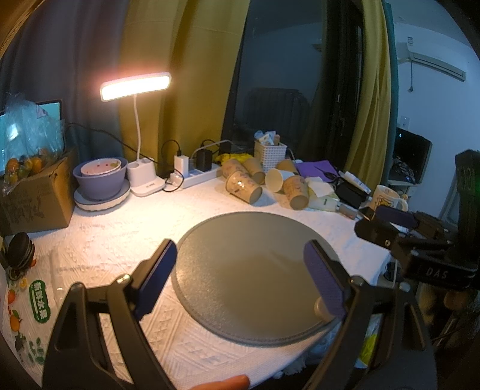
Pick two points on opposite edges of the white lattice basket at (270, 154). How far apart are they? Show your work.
Physical size ~ 11.6 cm
Edge pixels: (254, 155), (284, 158)
Size in pixels = sqrt((284 - 254)**2 + (158 - 155)**2) = 30 px
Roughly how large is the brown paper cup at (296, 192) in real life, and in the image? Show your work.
Physical size ~ 9.5 cm
Edge pixels: (290, 177), (304, 208)
Size in pixels = sqrt((304 - 290)**2 + (208 - 177)**2) = 34 px
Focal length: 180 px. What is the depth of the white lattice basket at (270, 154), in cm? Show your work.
Depth = focal length * physical size / size in pixels = 180 * 11.6 / 30 = 69.6 cm
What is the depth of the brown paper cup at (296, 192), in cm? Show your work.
Depth = focal length * physical size / size in pixels = 180 * 9.5 / 34 = 50.3 cm
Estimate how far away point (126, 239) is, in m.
0.302
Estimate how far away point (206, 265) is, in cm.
28.5
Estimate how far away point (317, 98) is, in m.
1.035
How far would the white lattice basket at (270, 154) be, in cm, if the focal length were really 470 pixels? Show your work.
Depth = focal length * physical size / size in pixels = 470 * 11.6 / 30 = 181.7 cm
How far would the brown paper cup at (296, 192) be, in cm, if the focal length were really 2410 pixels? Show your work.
Depth = focal length * physical size / size in pixels = 2410 * 9.5 / 34 = 673.4 cm
